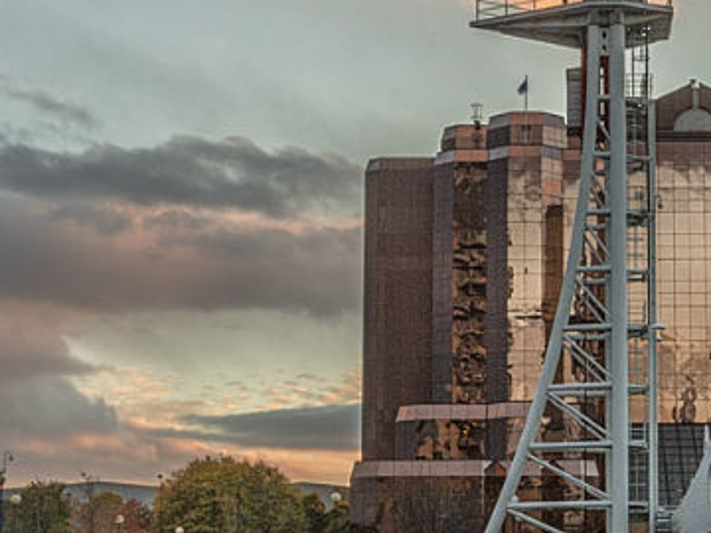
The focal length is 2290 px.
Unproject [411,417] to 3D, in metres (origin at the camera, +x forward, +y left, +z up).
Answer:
(78.39, -1.97, -5.15)

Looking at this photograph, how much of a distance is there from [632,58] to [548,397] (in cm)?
899

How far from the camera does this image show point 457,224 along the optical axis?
80.0 m

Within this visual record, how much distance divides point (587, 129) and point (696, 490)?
8.18 meters

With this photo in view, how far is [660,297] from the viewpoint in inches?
3115

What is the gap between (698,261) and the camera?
78.9m

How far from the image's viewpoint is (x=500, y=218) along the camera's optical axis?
78.6 metres

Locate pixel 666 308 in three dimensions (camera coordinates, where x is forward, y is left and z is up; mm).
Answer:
(79055, -10844, -1491)

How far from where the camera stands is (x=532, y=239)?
78.3 metres

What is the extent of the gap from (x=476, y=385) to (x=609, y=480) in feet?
101

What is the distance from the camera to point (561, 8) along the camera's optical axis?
1918 inches

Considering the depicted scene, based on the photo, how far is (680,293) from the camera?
78.9m

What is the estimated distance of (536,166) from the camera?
78713 mm

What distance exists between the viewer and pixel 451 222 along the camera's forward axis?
262ft

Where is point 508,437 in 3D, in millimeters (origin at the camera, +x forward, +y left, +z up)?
(76561, -5158, -5718)
